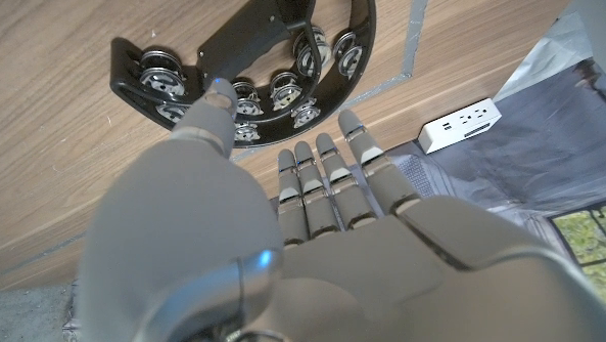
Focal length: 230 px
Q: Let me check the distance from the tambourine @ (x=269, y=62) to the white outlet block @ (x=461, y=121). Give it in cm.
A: About 45.9 centimeters
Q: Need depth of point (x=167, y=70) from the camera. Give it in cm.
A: About 19.8 centimeters
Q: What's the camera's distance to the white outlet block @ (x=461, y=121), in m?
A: About 0.514 meters
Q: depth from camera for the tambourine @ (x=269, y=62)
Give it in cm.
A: About 25.9 centimeters
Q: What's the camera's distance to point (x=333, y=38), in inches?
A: About 10.2 inches
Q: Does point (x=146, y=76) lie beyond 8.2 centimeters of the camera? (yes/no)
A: Yes
